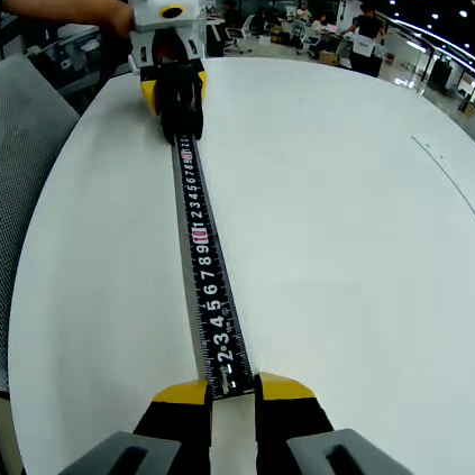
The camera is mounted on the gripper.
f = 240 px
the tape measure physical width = 2.8 centimeters
